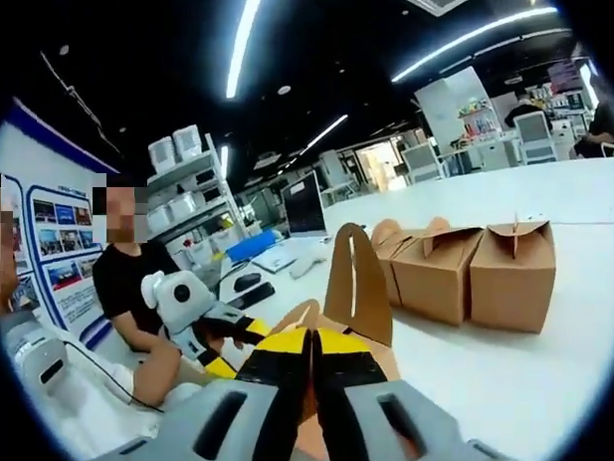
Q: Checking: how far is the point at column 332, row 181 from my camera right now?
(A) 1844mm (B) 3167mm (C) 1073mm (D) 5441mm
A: (D)
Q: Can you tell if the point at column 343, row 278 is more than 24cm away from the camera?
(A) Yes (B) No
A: (B)
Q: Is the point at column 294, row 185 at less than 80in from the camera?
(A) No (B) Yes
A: (B)
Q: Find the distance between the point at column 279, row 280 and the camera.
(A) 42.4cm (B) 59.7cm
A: (B)
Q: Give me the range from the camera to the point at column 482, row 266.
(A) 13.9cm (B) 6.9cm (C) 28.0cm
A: (A)
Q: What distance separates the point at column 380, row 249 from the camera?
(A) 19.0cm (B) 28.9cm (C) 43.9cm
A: (B)
